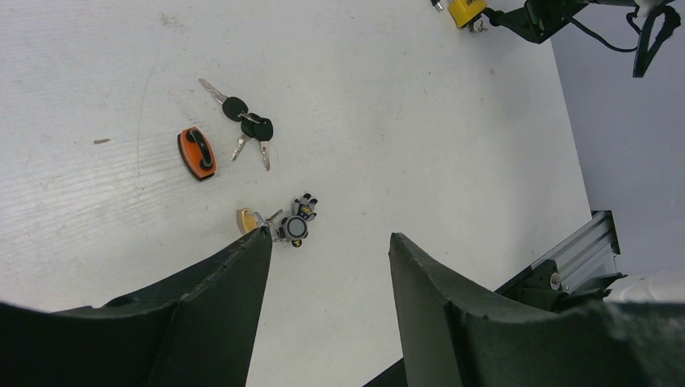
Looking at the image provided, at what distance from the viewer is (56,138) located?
0.942 feet

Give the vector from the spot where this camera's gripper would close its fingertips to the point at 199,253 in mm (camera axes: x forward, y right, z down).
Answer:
(186, -131, 37)

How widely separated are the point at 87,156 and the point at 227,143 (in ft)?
0.388

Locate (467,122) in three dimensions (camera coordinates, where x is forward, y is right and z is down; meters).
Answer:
(0.514, 0.187, -0.111)

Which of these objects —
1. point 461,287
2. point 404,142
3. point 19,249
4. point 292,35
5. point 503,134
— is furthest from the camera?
point 503,134

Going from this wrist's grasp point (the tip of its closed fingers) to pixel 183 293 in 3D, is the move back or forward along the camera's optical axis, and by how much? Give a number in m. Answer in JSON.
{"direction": "back", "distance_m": 0.069}

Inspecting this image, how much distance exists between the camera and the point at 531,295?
1.719 feet

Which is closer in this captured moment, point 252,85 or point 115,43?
point 115,43

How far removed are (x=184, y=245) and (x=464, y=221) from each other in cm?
36.9

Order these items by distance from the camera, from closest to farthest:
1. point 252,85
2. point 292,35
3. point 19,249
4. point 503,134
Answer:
1. point 19,249
2. point 252,85
3. point 292,35
4. point 503,134

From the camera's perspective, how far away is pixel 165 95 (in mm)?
326

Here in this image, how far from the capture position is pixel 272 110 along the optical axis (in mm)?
375

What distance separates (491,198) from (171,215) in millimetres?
440

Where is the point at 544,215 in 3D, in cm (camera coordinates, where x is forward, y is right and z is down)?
(59.5, 35.0, 3.1)

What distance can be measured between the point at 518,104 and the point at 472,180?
0.170m

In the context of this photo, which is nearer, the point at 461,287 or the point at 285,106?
the point at 461,287

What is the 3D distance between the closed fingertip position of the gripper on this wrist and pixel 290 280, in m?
0.245

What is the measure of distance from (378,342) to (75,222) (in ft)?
1.116

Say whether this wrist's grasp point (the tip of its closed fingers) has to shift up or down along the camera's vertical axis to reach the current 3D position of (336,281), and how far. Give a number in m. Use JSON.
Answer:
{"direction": "down", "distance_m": 0.080}

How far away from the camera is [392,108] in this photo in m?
0.450

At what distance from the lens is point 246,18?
0.365m

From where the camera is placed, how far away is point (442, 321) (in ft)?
0.226

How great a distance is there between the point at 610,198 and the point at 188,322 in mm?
822

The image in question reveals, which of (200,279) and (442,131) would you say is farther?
(442,131)

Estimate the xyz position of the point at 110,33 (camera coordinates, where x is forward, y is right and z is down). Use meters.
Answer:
(0.307, -0.205, -0.146)

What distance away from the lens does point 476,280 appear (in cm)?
51.2

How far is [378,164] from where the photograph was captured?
0.437 meters
